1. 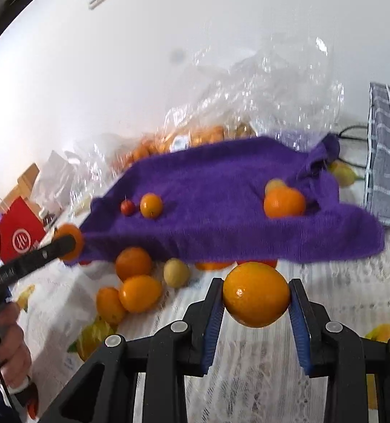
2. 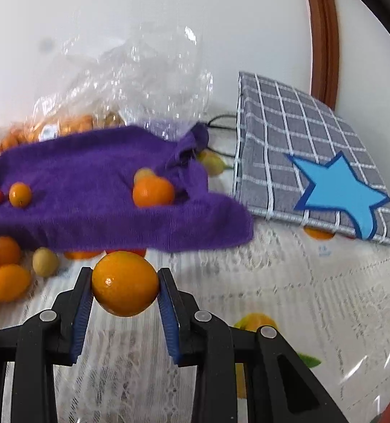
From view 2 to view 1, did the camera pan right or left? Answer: left
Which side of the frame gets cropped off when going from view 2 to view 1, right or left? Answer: right
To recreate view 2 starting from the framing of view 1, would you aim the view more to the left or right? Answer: right
